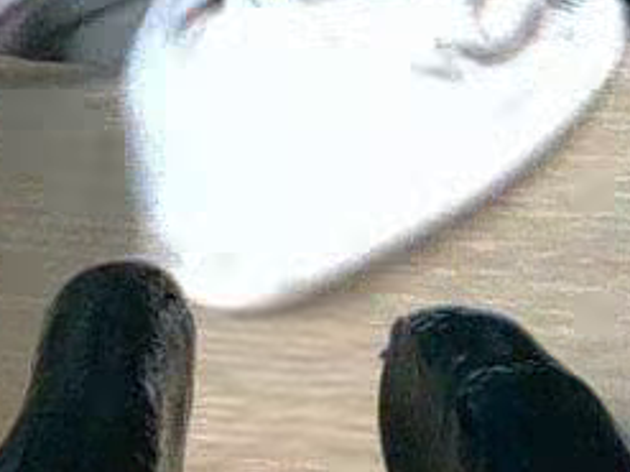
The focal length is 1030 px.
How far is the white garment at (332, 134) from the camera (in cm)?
33.0
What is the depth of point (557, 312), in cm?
33.8
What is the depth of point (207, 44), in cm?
33.8
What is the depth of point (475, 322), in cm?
9.0
